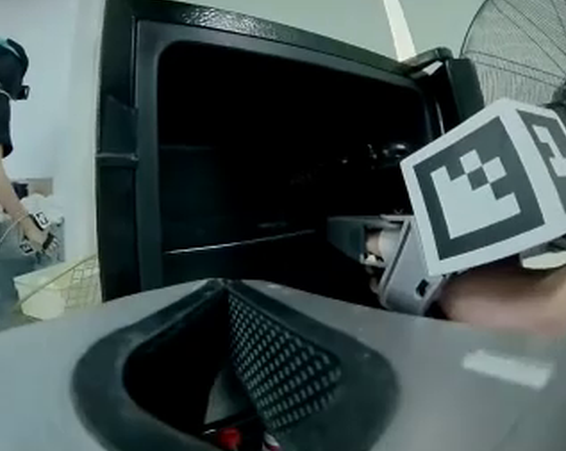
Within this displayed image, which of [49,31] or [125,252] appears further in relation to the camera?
[49,31]

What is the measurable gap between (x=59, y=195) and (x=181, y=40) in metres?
1.473

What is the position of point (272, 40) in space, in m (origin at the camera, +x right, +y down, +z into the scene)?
(-0.002, -0.136, 0.169)

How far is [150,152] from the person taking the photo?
0.425 feet

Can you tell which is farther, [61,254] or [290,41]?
[61,254]

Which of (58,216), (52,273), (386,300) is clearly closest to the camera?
(386,300)

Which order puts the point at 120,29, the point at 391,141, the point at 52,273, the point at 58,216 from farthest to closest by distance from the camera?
the point at 58,216 → the point at 52,273 → the point at 391,141 → the point at 120,29

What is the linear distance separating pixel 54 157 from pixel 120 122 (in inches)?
59.30

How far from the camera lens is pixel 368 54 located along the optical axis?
0.236m

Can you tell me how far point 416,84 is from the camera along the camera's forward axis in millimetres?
295

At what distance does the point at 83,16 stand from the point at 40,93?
56.6 centimetres

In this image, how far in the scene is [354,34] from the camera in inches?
44.29

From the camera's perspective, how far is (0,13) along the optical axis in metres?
0.908

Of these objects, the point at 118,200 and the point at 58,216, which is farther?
the point at 58,216

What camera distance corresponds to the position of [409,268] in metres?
0.155

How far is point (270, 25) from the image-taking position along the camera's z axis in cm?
16.7

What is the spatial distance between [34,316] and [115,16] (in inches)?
42.09

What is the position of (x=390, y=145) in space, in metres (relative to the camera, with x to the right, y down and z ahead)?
(0.138, -0.095, 0.331)

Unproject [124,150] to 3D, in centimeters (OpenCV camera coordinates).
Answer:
(-8.3, -3.7, 12.1)

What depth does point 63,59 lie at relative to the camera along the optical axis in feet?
3.250

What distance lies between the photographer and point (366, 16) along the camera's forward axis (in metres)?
1.105

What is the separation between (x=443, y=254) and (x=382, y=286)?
1.81 inches

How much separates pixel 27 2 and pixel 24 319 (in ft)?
6.929
